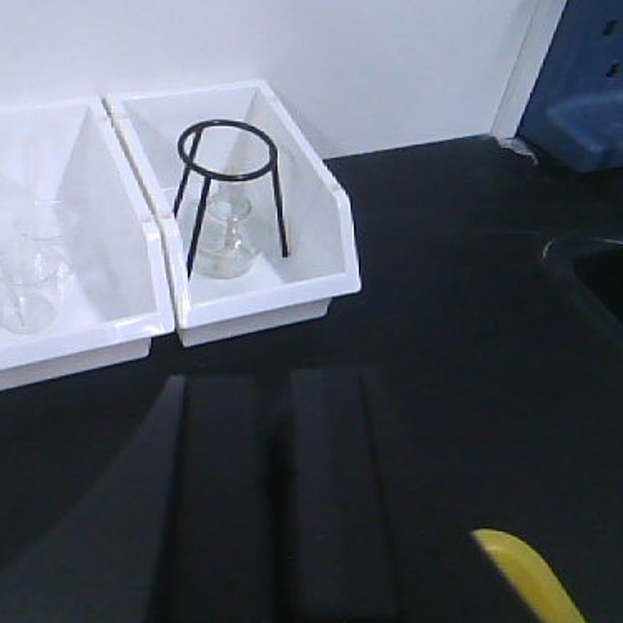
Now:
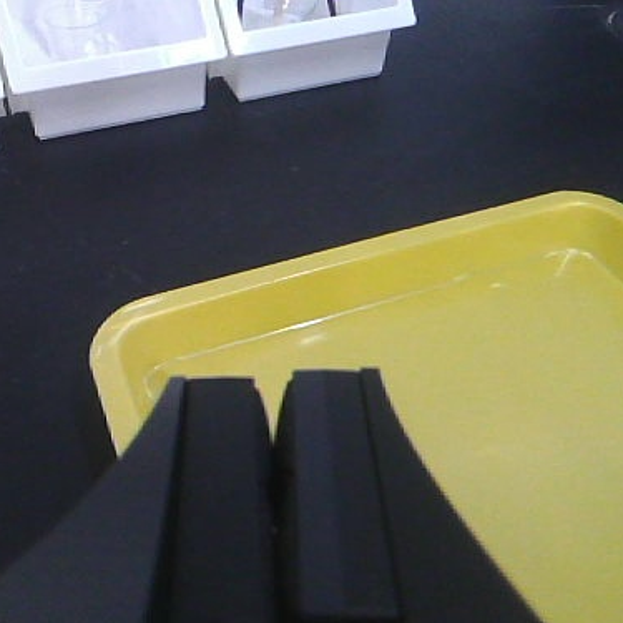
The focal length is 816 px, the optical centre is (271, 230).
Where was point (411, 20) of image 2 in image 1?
[355, 286]
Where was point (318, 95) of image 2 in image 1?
[261, 343]
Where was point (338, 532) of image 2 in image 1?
on the gripper
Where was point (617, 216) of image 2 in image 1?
[527, 567]
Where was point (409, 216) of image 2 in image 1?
hidden
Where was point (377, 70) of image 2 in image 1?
[322, 314]
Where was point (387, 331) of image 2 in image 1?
out of view
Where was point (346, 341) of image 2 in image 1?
out of view
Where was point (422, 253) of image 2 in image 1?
hidden
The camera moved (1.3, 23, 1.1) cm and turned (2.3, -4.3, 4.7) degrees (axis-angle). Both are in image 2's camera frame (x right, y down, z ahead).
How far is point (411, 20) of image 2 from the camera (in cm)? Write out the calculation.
Match in image 1: (355, 286)
Lens distortion: small
Without the rotation = (355, 286) rotated by (-2.3, 4.3, -4.7) degrees = (424, 310)
Shift in y = 310 - 20 = 290 px
Pixels from centre = 310 - 230 = 80 px
Depth = (focal length × move down - pixels from centre × move ahead) / shift = (816 × 23 - 80 × 1.1) / 290 = (18768 - 88) / 290 = 18680 / 290 = 64.4 cm
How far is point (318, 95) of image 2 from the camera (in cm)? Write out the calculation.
Match in image 1: (261, 343)
Lens distortion: small
Without the rotation = (261, 343) rotated by (-2.3, 4.3, -4.7) degrees = (333, 375)
Shift in y = 375 - 95 = 280 px
Pixels from centre = 375 - 230 = 145 px
Depth = (focal length × move down - pixels from centre × move ahead) / shift = (816 × 23 - 145 × 1.1) / 280 = (18768 - 159.5) / 280 = 18608.5 / 280 = 66.5 cm
